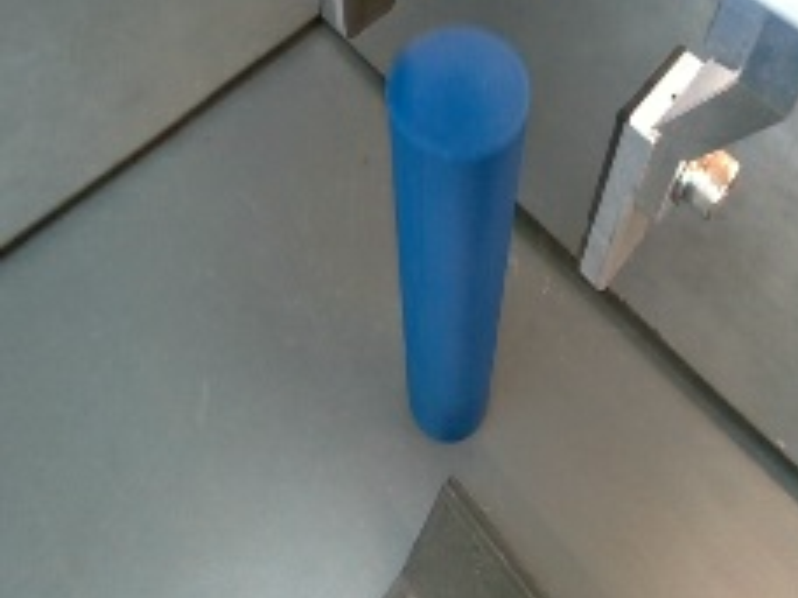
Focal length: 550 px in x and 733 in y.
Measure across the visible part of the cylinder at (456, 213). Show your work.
Actual span ≈ 14.9 cm
Edge pixels: (456, 29), (456, 438)
Span in pixels = 438 - 29 = 409 px
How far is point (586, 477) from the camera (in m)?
0.255
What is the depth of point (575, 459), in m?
0.259
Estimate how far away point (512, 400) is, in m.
0.273
